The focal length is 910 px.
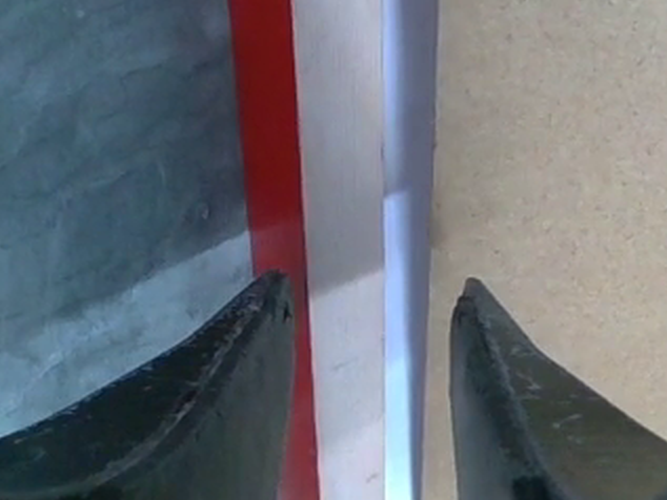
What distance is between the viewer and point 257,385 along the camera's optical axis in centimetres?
10.9

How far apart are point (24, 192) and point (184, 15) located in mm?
35

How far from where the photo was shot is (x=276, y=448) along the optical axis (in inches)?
4.99

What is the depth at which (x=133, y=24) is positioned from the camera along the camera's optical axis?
134 millimetres

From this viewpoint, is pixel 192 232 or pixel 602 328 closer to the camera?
pixel 192 232

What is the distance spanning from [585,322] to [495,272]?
2.5 cm

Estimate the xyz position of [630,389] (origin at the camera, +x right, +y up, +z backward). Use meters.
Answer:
(0.065, -0.030, -0.196)

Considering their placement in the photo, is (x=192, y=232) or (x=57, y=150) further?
(x=192, y=232)

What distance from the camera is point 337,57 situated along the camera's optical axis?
0.151 metres

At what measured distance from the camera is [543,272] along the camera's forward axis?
0.569 feet

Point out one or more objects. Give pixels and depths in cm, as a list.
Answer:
- photo strip (411, 97): 15.6 cm

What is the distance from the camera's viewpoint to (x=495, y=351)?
0.106m

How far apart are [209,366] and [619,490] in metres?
0.050

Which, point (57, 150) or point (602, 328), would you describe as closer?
point (57, 150)

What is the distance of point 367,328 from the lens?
0.596 ft

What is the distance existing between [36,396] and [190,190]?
43 millimetres

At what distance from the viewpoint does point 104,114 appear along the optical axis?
13.9 centimetres

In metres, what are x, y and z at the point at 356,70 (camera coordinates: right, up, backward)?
(0.004, 0.031, -0.153)
